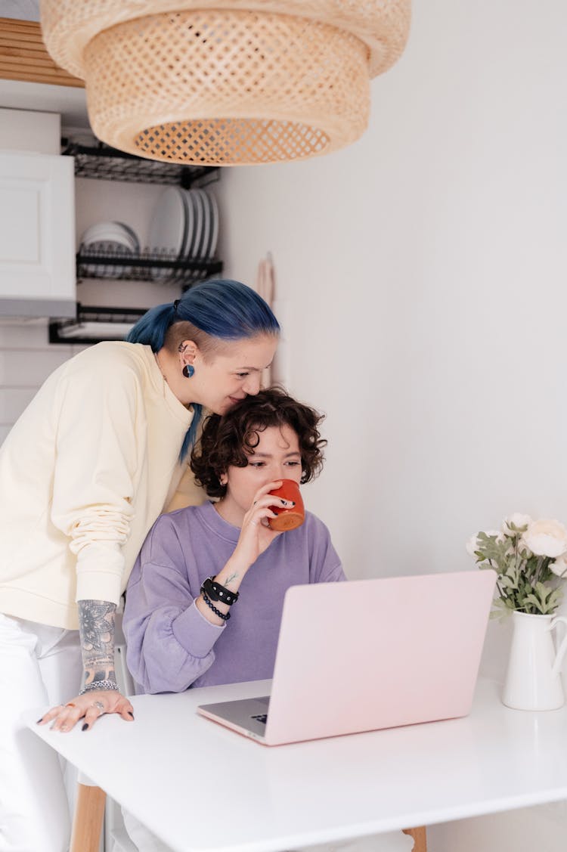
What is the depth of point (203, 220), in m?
3.15
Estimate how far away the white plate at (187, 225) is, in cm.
313.7
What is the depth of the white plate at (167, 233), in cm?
319.9
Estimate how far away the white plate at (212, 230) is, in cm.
316.2
